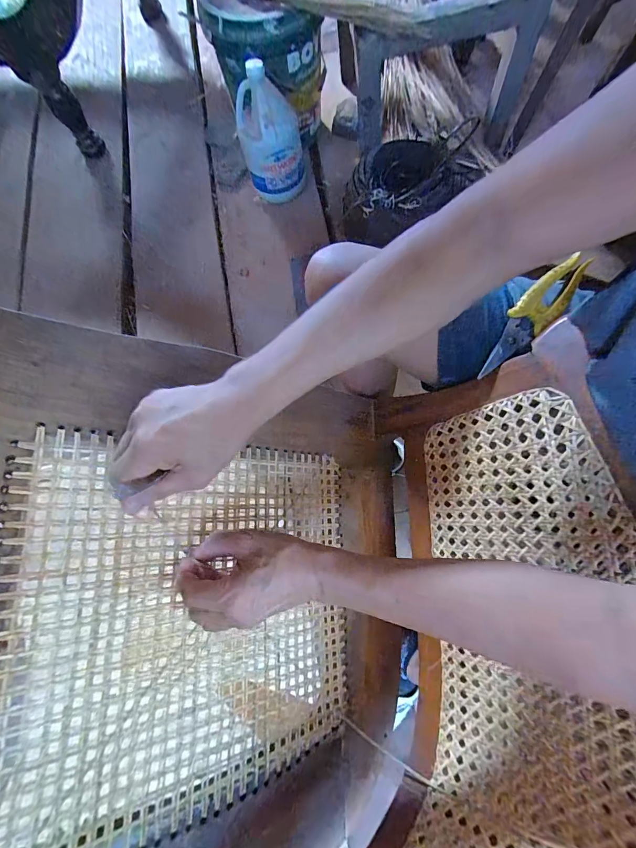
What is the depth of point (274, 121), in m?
0.898
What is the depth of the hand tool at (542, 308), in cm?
42.5
